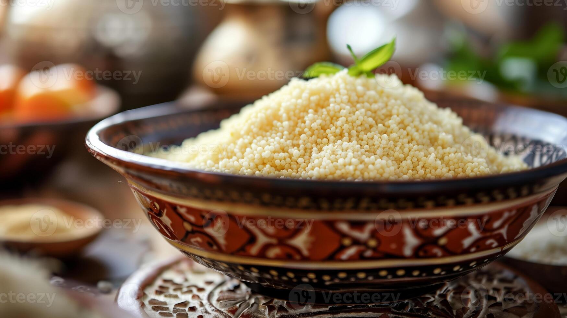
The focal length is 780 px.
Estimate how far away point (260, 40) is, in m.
0.617
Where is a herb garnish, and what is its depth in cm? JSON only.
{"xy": [358, 63], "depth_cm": 33.1}
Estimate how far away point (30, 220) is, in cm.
40.9
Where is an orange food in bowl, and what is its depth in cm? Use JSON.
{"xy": [53, 93], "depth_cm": 52.9}
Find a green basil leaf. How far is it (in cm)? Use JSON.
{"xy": [322, 69], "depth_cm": 34.2}
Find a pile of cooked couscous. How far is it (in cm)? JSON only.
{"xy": [343, 135], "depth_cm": 30.0}
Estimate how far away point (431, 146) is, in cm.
30.7
